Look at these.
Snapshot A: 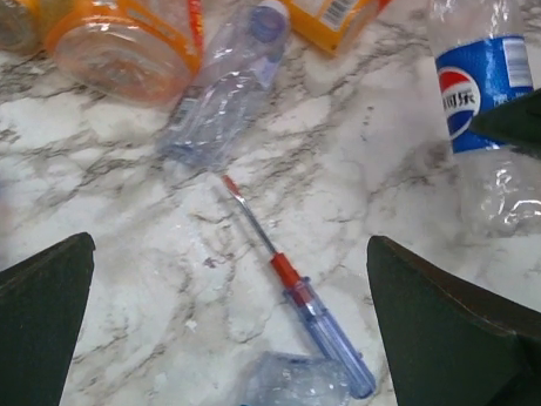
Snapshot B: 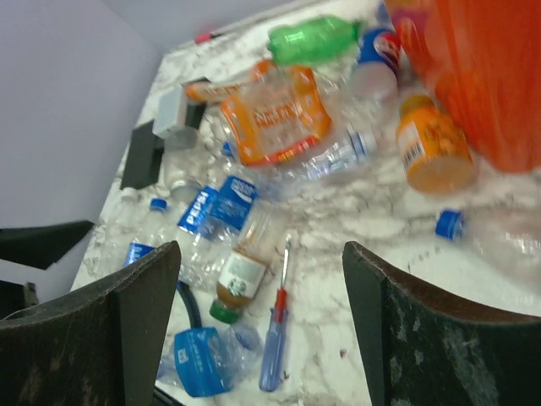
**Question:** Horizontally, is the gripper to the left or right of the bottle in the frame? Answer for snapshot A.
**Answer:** Left

